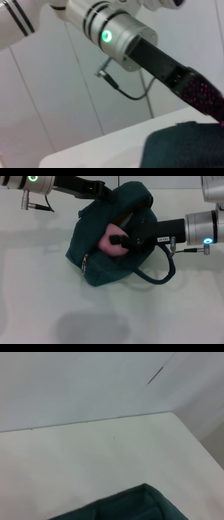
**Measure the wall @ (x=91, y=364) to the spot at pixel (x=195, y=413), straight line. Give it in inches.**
26.7

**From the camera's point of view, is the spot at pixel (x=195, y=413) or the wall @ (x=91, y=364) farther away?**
spot at pixel (x=195, y=413)

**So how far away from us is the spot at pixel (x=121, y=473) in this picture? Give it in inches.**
21.5

